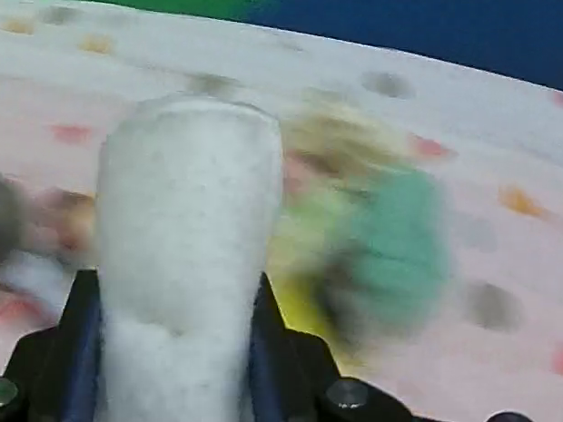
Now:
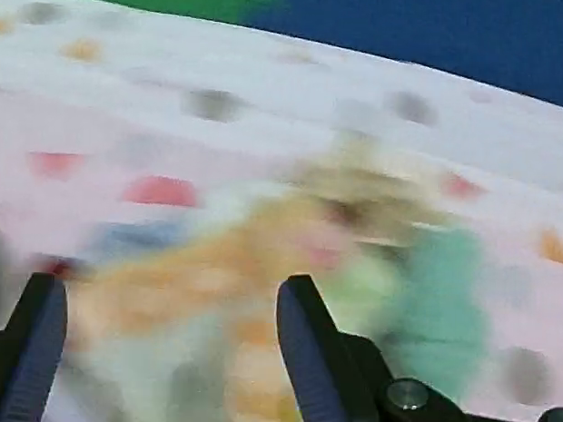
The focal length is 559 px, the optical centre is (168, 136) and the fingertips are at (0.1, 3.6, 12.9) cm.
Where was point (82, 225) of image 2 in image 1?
[95, 180]
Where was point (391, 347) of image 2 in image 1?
[349, 261]
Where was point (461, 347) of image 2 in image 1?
[423, 271]
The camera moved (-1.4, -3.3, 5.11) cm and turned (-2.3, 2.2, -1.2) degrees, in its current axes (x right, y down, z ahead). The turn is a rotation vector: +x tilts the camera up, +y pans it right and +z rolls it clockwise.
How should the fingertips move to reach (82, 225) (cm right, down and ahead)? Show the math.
Same point in image 1: (95, 180)
Lens distortion: small
Corrected for the turn = (95, 180) rotated by (2.3, -2.2, 1.2) degrees = (73, 156)
Parallax in y = 156 − 225 = -69 px
Pixels from centre = 156 − 136 = 20 px
Depth = (focal length × move down − pixels from centre × move ahead) ÷ parallax = (559 × (-3.3) − 20 × 5.11) ÷ (-69) = (-1844.7 − 102.2) ÷ (-69) = -1946.9 ÷ (-69) = 28.2 cm
Right of the camera = (x − centre x) × depth ÷ focal length = (82 − 168) × 28.2 ÷ 559 = -4.3 cm
Down from the camera = (y − centre y) × depth ÷ focal length = (225 − 136) × 28.2 ÷ 559 = 4.5 cm
Offset = (right, down, depth) − fingertips = (-4.3, 4.5, 28.2) − (0.1, 3.6, 12.9) = (-4.4, 0.9, 15.3) cm
Between the fingers? no
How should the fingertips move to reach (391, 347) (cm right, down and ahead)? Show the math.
Same point in image 1: (349, 261)
Lens distortion: too large to triangulate
Estimated depth ≈ 19.8 cm
Right of the camera ≈ 8.9 cm
Down from the camera ≈ 8.4 cm
Offset = (right, down, depth) − fingertips = (8.9, 8.4, 19.8) − (0.1, 3.6, 12.9) = (8.8, 4.8, 6.9) cm
Between the fingers? no
